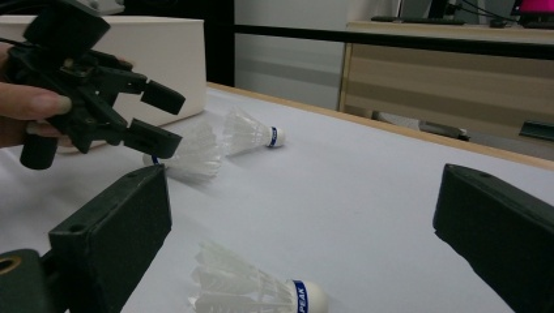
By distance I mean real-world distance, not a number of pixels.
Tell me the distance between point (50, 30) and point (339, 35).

roughly 109.1cm

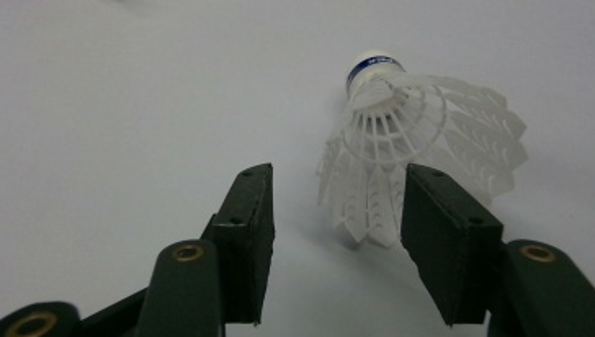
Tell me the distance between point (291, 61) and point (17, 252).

roughly 14.6cm

